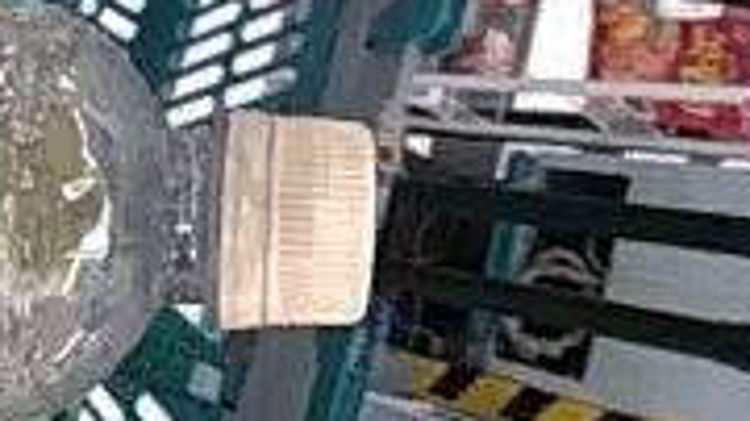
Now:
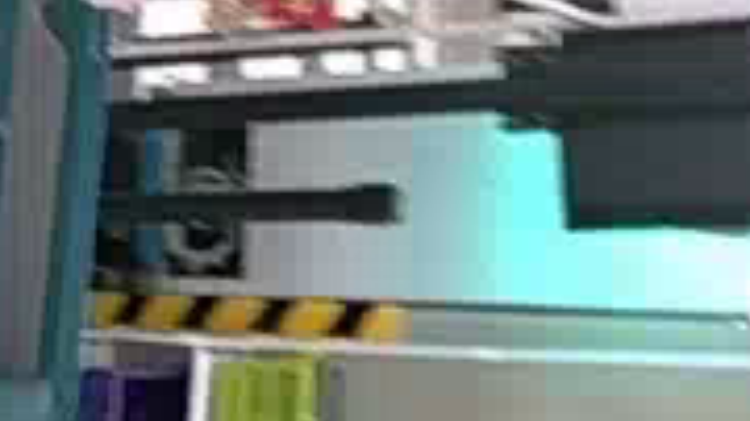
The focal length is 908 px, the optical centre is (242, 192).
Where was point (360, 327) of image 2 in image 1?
out of view
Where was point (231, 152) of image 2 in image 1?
[593, 242]
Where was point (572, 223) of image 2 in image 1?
out of view
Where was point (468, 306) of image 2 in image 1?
out of view
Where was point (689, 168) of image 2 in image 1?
out of view
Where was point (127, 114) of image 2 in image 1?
[474, 200]
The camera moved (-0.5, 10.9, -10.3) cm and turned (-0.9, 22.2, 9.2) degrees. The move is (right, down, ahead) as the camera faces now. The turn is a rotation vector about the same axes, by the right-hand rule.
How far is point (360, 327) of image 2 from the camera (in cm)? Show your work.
Same point in image 1: out of view, so can't triangulate
Depth by eye ≈ 201.6 cm
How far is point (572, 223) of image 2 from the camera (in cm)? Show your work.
Same point in image 1: out of view, so can't triangulate
Depth by eye ≈ 133.4 cm
